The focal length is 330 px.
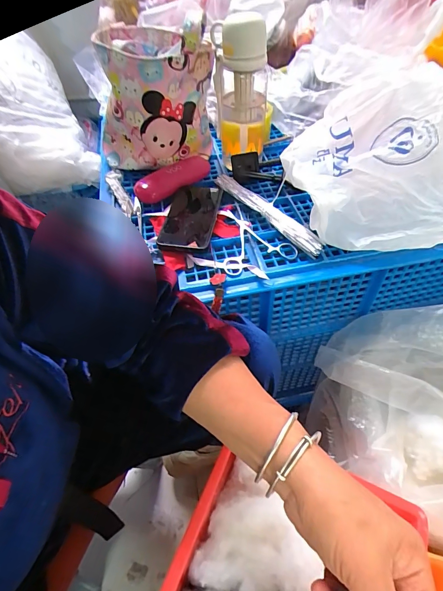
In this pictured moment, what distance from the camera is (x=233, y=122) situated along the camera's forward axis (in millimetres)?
620

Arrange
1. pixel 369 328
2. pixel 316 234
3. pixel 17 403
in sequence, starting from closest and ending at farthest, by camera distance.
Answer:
pixel 17 403, pixel 316 234, pixel 369 328

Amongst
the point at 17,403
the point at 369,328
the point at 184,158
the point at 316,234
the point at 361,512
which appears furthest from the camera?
the point at 184,158

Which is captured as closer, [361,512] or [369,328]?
[361,512]

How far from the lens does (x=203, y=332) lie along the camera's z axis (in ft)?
1.110

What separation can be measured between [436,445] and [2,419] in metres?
0.535

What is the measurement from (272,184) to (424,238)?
0.278 meters

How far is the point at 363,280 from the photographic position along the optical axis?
0.510 m

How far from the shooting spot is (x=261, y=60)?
530 millimetres

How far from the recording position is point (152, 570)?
0.675 meters

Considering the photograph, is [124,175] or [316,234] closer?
[316,234]

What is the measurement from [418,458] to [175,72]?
0.690m

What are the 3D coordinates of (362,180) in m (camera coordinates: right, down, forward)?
(0.199, -0.162, 0.470)

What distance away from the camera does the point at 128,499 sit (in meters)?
0.758

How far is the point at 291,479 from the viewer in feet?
0.809

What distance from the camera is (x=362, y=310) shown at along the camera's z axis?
1.880 feet

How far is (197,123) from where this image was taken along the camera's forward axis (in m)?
0.603

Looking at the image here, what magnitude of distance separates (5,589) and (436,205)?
639mm

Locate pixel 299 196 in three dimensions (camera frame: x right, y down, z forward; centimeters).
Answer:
(13.7, -17.4, 58.6)

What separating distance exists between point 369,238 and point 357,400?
0.248 m

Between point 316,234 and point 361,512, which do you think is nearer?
point 361,512

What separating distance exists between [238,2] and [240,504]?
91.2 cm

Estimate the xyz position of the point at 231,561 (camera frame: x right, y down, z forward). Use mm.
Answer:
(10, 288, 362)
